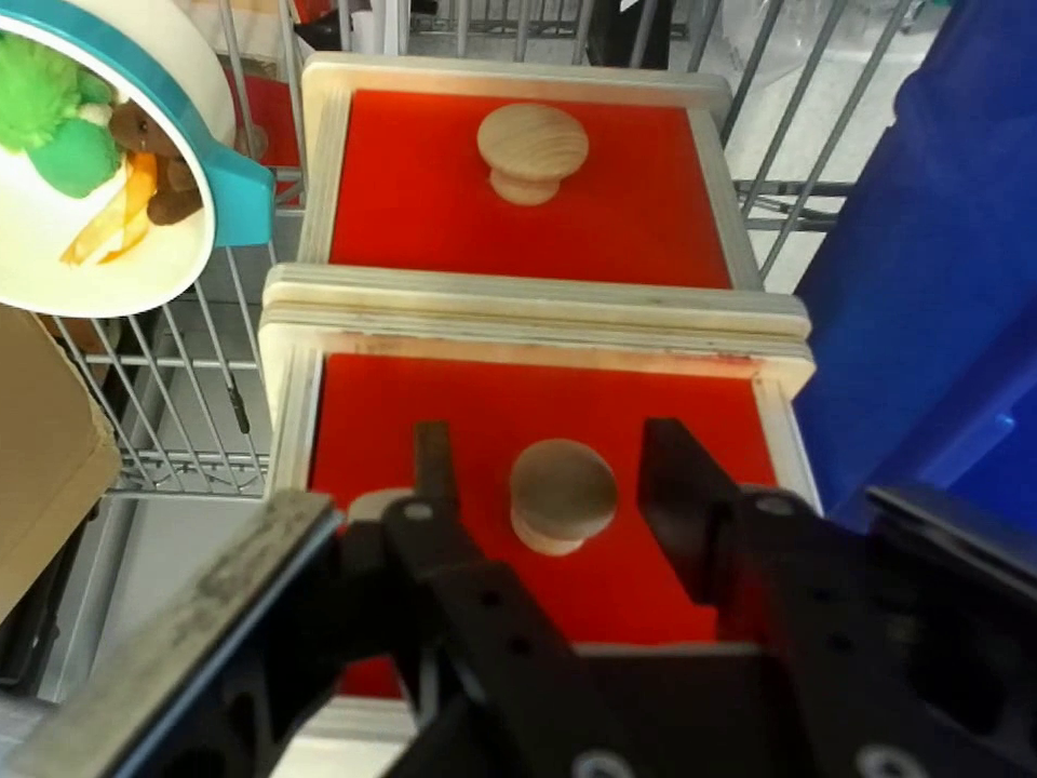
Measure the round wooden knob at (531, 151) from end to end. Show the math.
Actual size: about 3.1 cm
Edges: (489, 166), (584, 134)
Apparent size = sqrt((584 - 489)^2 + (166 - 134)^2) = 100 px
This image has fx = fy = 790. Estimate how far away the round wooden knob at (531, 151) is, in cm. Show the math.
Depth = focal length * actual size / apparent size = 790 * 3.1 / 100 = 24.5 cm
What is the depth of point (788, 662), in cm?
8.5
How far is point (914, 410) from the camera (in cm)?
22.9
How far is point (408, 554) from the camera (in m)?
0.12
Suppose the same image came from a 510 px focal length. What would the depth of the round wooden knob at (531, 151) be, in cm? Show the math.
Depth = focal length * actual size / apparent size = 510 * 3.1 / 100 = 15.8 cm
